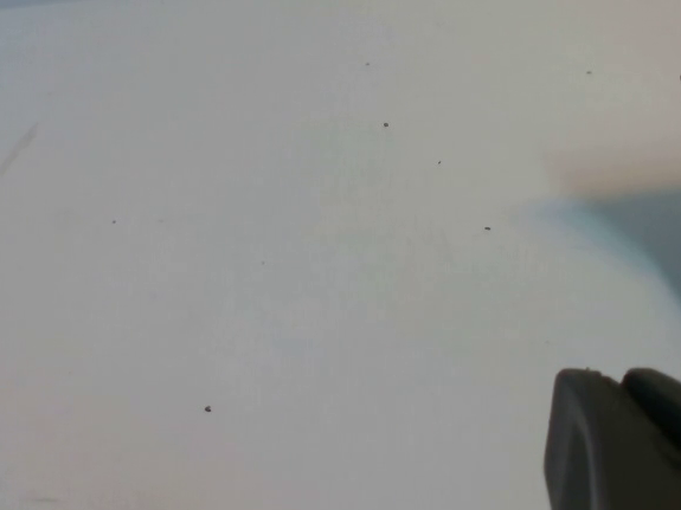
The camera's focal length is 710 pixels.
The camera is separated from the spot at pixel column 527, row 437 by 287 millimeters.
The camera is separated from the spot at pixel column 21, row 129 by 527 millimeters.
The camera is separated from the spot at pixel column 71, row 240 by 422 millimeters.
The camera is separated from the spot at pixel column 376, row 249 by 383 millimeters.
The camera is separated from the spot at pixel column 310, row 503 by 277 millimeters.
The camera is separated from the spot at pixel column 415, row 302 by 350 millimeters.
